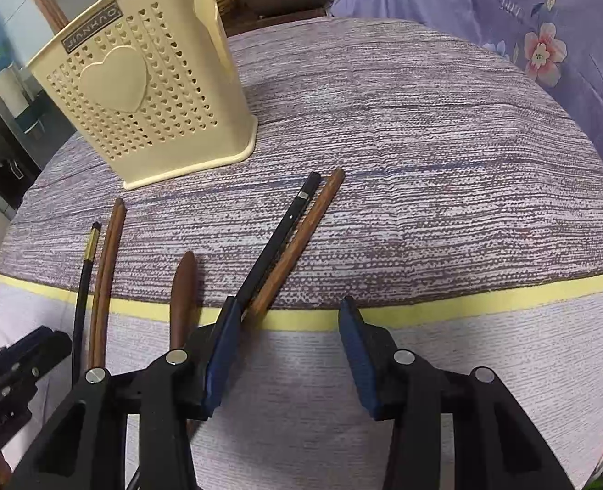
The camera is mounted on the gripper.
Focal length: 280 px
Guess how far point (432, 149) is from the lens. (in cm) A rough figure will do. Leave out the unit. 17
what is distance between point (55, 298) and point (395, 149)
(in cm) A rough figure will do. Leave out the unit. 30
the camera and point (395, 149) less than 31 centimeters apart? Yep.
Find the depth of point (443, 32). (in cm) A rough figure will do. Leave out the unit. 27
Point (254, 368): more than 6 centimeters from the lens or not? Yep.
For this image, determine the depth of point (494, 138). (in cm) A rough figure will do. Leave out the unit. 16
